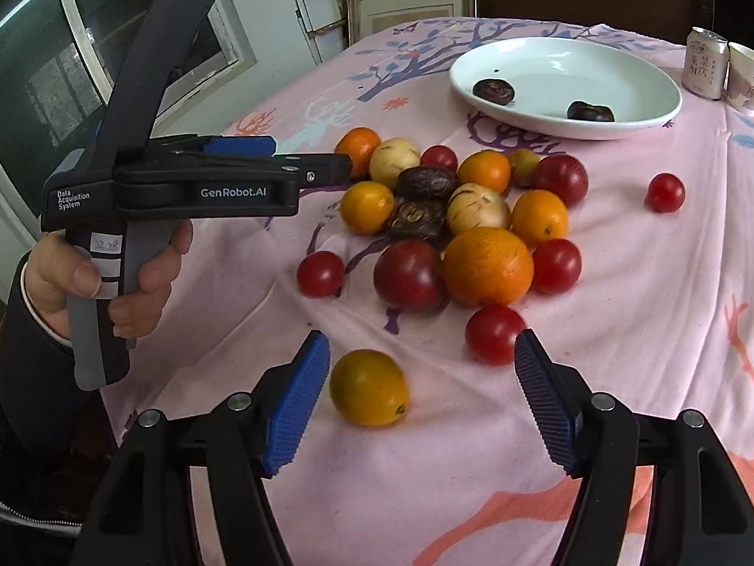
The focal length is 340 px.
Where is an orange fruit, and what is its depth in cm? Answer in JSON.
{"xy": [486, 262], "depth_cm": 15.6}
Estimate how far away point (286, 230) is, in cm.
26.3
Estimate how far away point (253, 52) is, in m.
1.082
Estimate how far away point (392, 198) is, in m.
0.225
